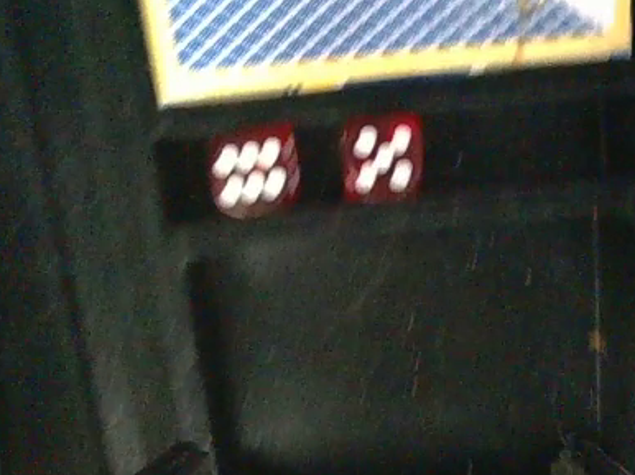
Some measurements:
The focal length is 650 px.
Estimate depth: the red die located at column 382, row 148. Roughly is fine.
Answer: 13 cm
